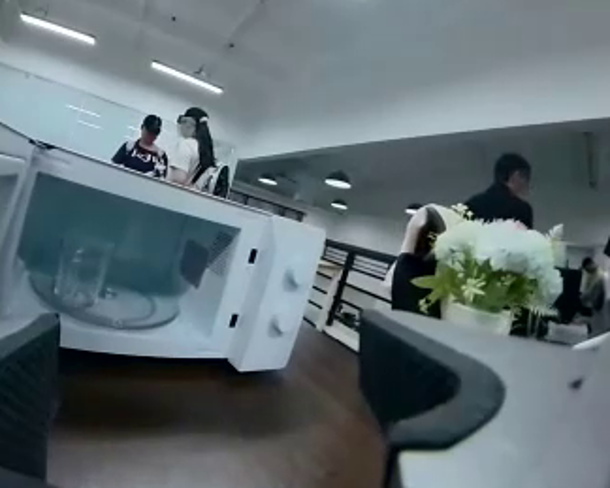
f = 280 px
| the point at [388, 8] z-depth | 2.7 m |
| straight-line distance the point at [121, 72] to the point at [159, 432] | 5.9 m |
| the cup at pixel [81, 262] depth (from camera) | 0.3 m |
